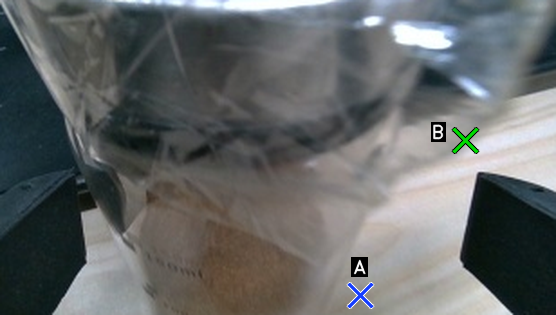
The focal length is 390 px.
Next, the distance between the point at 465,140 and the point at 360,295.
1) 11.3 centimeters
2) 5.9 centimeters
1)
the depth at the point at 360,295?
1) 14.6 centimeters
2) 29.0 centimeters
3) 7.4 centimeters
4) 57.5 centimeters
1)
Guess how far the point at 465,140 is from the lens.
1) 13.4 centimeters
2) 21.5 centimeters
2)
